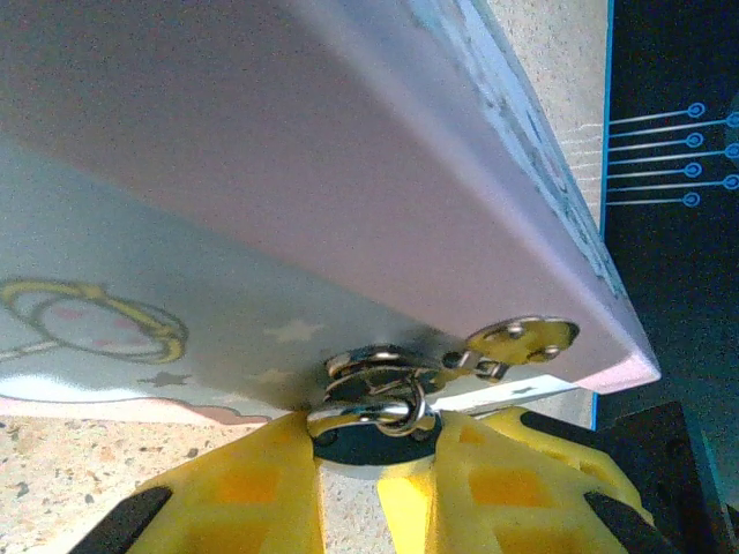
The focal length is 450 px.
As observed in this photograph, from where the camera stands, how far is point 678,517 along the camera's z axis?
124mm

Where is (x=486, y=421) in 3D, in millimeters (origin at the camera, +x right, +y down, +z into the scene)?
(33, 41, 126)

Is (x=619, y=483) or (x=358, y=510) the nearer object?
(x=619, y=483)

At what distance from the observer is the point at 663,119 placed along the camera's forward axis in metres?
0.573

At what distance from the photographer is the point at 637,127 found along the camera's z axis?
59.1cm

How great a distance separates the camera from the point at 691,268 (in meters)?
0.554

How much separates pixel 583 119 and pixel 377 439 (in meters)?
0.506

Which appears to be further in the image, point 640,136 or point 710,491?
point 640,136

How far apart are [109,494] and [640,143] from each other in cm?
67.7

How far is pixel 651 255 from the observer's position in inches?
22.87

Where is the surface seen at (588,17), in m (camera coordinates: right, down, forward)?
(0.238, -0.282, 0.484)

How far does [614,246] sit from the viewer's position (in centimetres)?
60.9

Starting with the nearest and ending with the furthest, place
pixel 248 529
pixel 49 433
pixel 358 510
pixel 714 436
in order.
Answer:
pixel 248 529 → pixel 49 433 → pixel 358 510 → pixel 714 436

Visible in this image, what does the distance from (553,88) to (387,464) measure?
0.418 metres

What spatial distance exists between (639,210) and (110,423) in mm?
645

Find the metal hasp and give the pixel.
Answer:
[521, 339]

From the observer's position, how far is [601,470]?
11.9 centimetres

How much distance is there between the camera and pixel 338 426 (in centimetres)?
7.7
